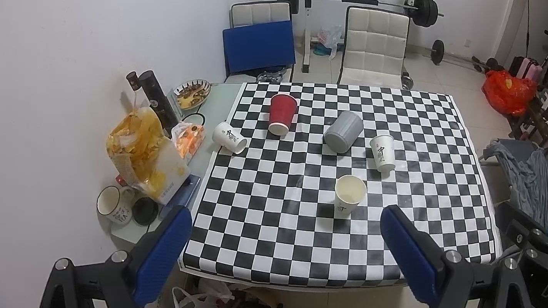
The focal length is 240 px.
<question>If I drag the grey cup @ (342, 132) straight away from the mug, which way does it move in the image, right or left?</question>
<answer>right</answer>
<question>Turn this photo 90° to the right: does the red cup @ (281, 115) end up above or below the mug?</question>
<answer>below</answer>
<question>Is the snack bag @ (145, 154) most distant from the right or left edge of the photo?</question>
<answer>right</answer>
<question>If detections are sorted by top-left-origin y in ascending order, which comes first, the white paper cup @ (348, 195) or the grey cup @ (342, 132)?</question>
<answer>the grey cup</answer>
